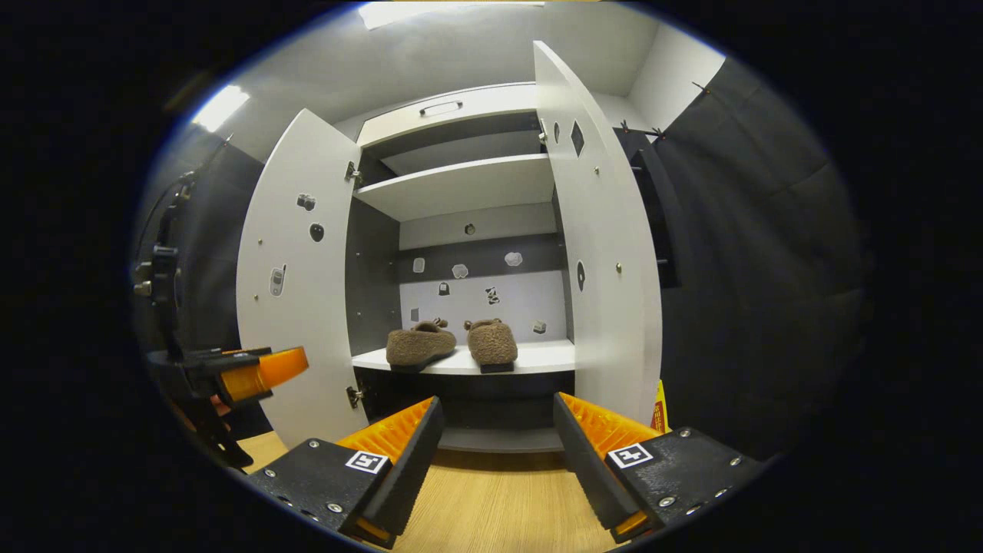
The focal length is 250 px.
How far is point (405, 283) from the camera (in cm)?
75.4
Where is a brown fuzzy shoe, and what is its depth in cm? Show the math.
Position in the image: (493, 346)
Endpoints: (469, 348), (516, 343)
Size in the image = sqrt((516 - 469)^2 + (348 - 343)^2) = 47 px
Physical size ≈ 7.6 cm
Distance = focal length * physical size / size in the image = 250 * 7.6 / 47 = 40.4 cm
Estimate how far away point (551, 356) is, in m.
0.458
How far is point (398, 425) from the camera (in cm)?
10.4
